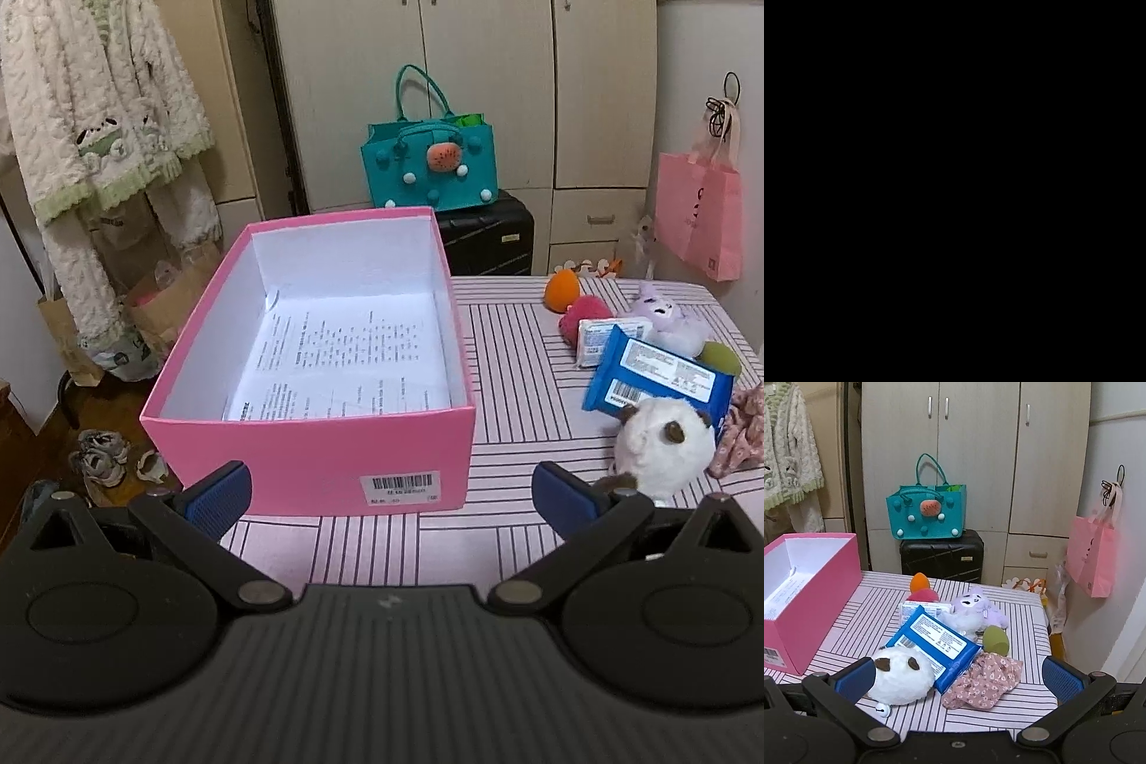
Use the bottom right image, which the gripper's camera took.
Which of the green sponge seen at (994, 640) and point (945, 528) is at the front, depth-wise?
It looks like the green sponge seen at (994, 640) is nearer.
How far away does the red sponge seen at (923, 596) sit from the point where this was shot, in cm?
Close to 46.1 centimeters.
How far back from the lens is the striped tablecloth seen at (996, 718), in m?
The depth is 0.289 meters.
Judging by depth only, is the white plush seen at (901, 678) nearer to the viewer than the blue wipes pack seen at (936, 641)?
Yes.
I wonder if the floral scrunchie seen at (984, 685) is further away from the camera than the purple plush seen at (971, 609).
No.
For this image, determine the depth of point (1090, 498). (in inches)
It's roughly 42.7 inches from the lens.
